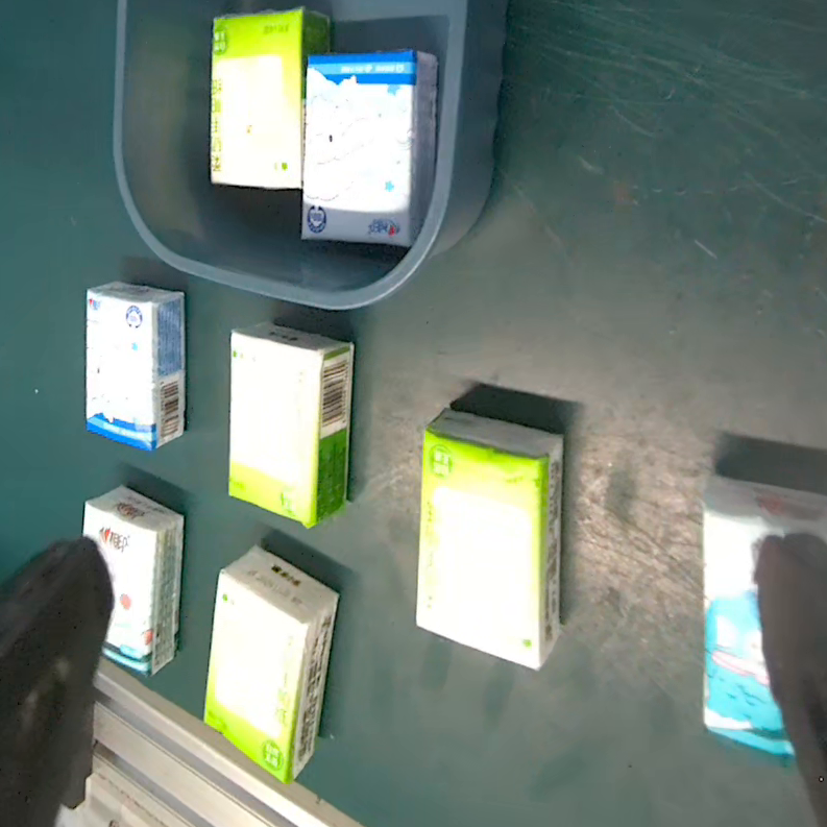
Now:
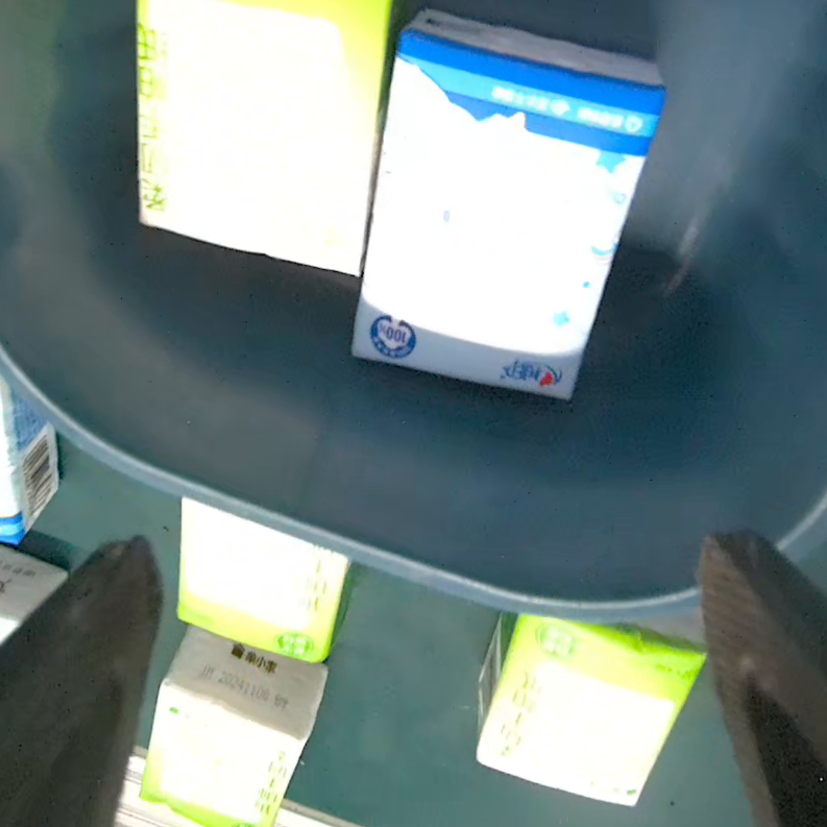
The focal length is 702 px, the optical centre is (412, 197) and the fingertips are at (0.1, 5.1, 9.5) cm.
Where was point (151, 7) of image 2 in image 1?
[215, 70]
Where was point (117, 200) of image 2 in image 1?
[199, 166]
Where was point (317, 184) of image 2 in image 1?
[279, 139]
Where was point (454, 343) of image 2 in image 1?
[342, 214]
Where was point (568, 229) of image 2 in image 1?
[382, 131]
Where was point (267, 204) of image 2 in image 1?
[260, 156]
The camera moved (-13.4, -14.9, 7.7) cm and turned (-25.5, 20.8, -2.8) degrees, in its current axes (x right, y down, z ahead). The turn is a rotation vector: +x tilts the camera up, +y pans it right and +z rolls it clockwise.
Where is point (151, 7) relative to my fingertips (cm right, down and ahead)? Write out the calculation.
Match in image 1: (215, 70)
Lens distortion: small
Without the rotation = (215, 70) rotated by (25.5, -20.8, 2.8) degrees = (-192, -418)
Disparity in y = -418 - 7 = -425 px
Pixels from centre = -418 - 197 = -615 px
Depth = (focal length * move down - pixels from centre * move ahead) / disparity = (702 * (-14.9) - (-615) * 7.7) / (-425) = (-10459.8 - (-4735.5)) / (-425) = -5724.3 / (-425) = 13.5 cm
Right of the camera ~ -5.1 cm
Down from the camera ~ -3.4 cm
From the fingertips = (right, down, depth) - fingertips = (-5.1, -3.4, 13.5) - (0.1, 5.1, 9.5) = (-5.2, -8.5, 4.0) cm
Would closing now pinch that exact spot? no
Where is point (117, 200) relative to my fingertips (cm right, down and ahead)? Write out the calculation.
Match in image 1: (199, 166)
Lens distortion: small
Without the rotation = (199, 166) rotated by (25.5, -20.8, 2.8) degrees = (-189, -255)
Disparity in y = -255 - 200 = -455 px
Pixels from centre = -255 - 197 = -452 px
Depth = (focal length * move down - pixels from centre * move ahead) / disparity = (702 * (-14.9) - (-452) * 7.7) / (-455) = (-10459.8 - (-3480.4)) / (-455) = -6979.4 / (-455) = 15.3 cm
Right of the camera = (x - centre x) * depth / focal length = (117 - 412) * 15.3 / 702 = -6.4 cm
Down from the camera = (y - centre y) * depth / focal length = (200 - 197) * 15.3 / 702 = 0.1 cm
From the fingertips = (right, down, depth) - fingertips = (-6.4, 0.1, 15.3) - (0.1, 5.1, 9.5) = (-6.5, -5.0, 5.8) cm
Would closing now pinch that exact spot? no
